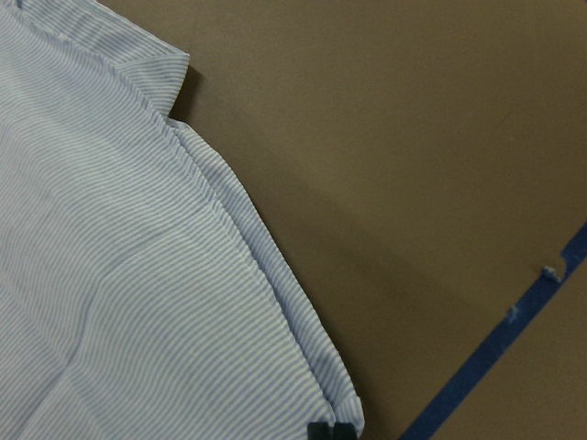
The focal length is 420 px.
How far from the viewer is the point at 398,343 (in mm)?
207

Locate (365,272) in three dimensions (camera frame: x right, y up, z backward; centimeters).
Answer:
(3.6, -2.8, -21.5)

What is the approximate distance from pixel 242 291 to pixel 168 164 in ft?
0.27

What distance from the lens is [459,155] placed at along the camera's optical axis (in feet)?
0.71

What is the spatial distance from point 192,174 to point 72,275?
7.8 cm

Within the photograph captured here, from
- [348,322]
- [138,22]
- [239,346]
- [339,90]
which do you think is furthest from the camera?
[138,22]

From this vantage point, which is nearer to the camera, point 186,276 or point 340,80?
point 186,276

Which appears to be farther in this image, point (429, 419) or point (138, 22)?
point (138, 22)

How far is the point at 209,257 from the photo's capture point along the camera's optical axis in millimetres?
199

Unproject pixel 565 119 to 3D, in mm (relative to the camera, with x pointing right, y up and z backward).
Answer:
(136, 50, -212)

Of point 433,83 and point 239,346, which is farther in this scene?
point 433,83

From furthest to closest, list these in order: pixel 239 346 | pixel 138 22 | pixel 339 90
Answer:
1. pixel 138 22
2. pixel 339 90
3. pixel 239 346

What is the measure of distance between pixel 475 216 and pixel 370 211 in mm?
52

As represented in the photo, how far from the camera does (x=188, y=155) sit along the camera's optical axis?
0.731ft

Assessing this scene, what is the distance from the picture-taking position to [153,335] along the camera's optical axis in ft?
0.63

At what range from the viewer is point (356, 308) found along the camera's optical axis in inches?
8.40

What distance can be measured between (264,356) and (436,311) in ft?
0.29

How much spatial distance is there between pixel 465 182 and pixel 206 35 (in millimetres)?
172

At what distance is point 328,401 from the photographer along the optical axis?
0.565 feet

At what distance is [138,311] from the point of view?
7.73 inches

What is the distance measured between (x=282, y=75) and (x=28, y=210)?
15.8 cm

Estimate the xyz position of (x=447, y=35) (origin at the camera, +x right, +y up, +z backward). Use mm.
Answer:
(83, 100, -230)

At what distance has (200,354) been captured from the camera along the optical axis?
0.18 m
